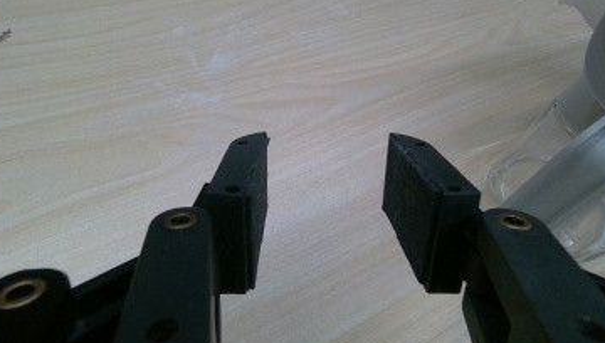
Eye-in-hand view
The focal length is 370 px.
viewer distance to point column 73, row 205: 18.5 centimeters
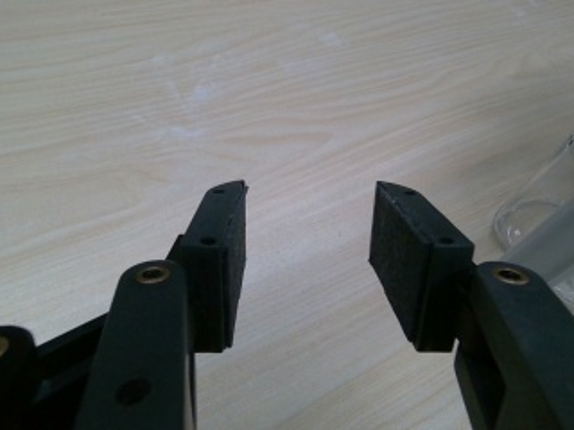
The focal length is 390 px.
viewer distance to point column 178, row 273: 7.5 centimeters
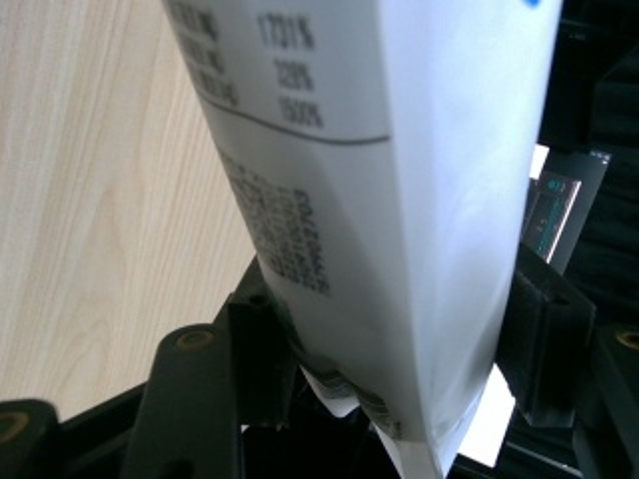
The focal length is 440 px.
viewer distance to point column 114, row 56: 19.7 centimeters
